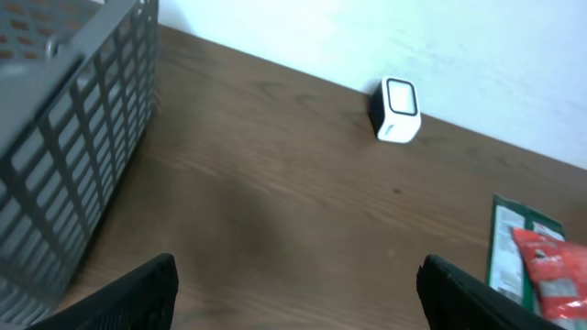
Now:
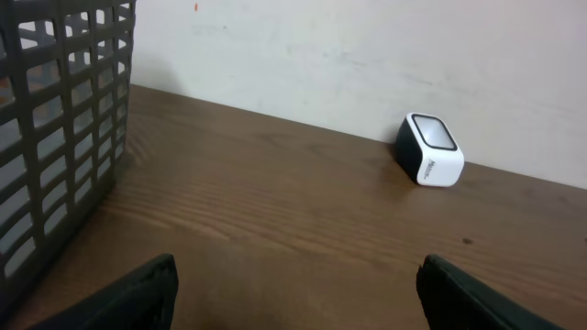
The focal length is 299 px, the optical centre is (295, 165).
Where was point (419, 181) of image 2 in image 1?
[379, 138]
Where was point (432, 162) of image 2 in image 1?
[391, 125]
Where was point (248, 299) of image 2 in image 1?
[234, 221]
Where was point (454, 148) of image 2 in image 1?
[414, 113]
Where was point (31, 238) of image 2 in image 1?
[111, 185]
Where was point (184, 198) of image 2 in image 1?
[195, 145]
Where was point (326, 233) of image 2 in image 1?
[293, 178]
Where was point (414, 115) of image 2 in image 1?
[389, 80]
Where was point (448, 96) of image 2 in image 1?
[427, 62]
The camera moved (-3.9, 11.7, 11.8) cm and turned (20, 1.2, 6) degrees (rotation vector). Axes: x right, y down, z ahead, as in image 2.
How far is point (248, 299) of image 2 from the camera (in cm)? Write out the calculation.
Same point in image 1: (234, 221)
Lens distortion: small
Corrected for the turn = (234, 221) rotated by (-20, -1.2, -6) degrees = (231, 350)
Disparity in y = 350 - 299 = 51 px
Pixels from centre = 350 - 165 = 185 px
Depth = (focal length · move down - pixels from centre · move ahead) / disparity = (299 · 11.7 - 185 · 11.8) / 51 = (3498.3 - 2183) / 51 = 1315.3 / 51 = 25.8 cm
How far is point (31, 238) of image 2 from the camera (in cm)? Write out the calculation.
Same point in image 1: (111, 185)
Lens distortion: small
Corrected for the turn = (111, 185) rotated by (-20, -1.2, -6) degrees = (92, 321)
Disparity in y = 321 - 238 = 83 px
Pixels from centre = 321 - 165 = 156 px
Depth = (focal length · move down - pixels from centre · move ahead) / disparity = (299 · 11.7 - 156 · 11.8) / 83 = (3498.3 - 1840.8) / 83 = 1657.5 / 83 = 20.0 cm
